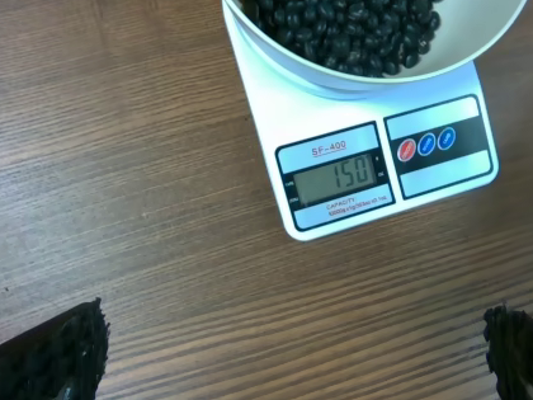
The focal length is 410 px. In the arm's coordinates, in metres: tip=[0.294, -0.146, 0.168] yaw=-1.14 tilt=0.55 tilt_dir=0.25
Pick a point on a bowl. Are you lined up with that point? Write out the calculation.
Bowl: at (496, 23)
Where the gripper would land: (276, 255)
Gap right in the picture ≈ 0.101 m
Gap up in the picture ≈ 0.120 m
Picture right, in the arm's axes = (cos(yaw), sin(yaw)) = (cos(-1.14), sin(-1.14)) = (0.418, -0.909)
Picture up, in the arm's axes = (-sin(yaw), cos(yaw)) = (0.909, 0.418)
Move = gap right * picture right + gap up * picture up = 0.101 * (0.418, -0.909) + 0.120 * (0.909, 0.418) = (0.151, -0.042) m
Goal = tip + move = (0.294, -0.146) + (0.151, -0.042) = (0.445, -0.188) m
Distance to move = sqrt(0.151^2 + (-0.042)^2) = 0.157 m
Lined up (within 0.02 m)? 0.157 >= 0.02, so no
